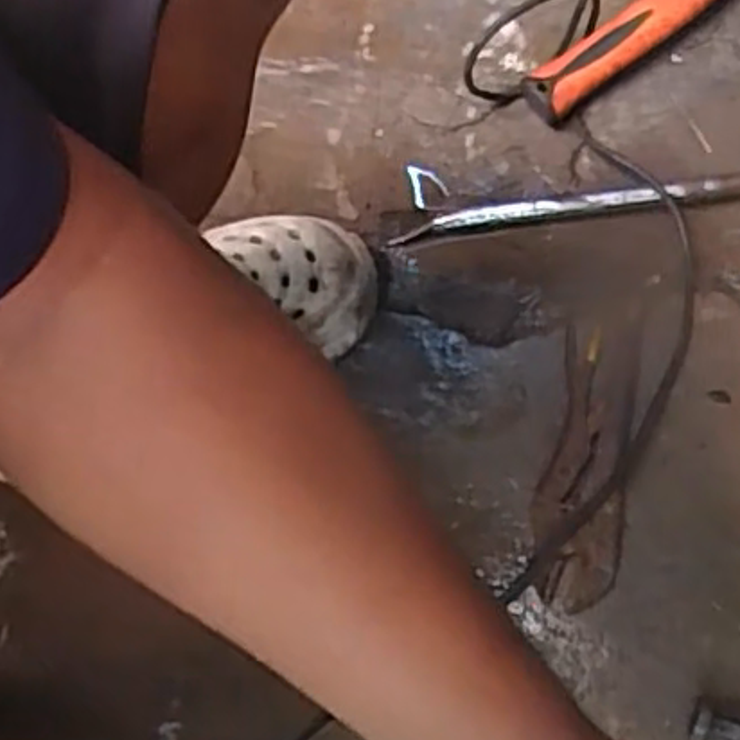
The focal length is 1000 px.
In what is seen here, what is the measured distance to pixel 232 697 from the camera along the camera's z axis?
2.238 feet

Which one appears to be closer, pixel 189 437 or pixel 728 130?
pixel 189 437

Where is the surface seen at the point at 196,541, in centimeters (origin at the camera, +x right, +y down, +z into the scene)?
(-4.9, 5.1, 31.4)

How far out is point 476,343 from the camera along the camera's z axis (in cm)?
73.7

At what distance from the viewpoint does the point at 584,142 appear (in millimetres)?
776

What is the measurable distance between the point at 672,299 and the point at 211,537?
0.50 meters

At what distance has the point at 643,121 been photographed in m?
0.77

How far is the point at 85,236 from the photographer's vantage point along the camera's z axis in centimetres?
29.0

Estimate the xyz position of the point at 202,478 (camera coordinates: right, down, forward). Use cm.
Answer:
(-4.7, 3.2, 30.9)

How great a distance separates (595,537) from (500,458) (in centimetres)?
8.8

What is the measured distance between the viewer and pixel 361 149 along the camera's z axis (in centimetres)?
80.9

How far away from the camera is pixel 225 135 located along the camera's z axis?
1.356 ft

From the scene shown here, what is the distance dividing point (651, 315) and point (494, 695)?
0.45 meters

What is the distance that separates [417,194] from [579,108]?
5.73 inches

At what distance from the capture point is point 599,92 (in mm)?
778

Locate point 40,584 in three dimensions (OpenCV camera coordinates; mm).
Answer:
(-215, 145, 735)

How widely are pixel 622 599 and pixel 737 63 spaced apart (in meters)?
0.44

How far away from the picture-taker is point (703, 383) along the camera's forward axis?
68.9 centimetres

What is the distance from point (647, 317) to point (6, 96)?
53.4cm
